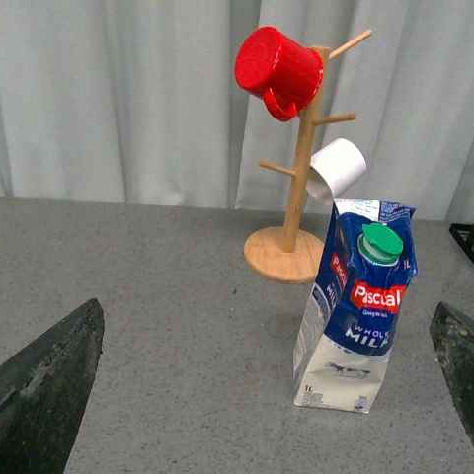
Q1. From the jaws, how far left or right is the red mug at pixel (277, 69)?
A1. right: 4.0 cm

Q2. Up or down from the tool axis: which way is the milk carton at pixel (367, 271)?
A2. down

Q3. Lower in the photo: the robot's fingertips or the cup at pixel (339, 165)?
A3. the robot's fingertips

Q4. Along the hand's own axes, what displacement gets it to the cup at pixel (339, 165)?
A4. right: 13.6 cm, down: 10.1 cm and forward: 41.3 cm

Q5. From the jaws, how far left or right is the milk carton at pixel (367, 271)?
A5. right: 9.3 cm

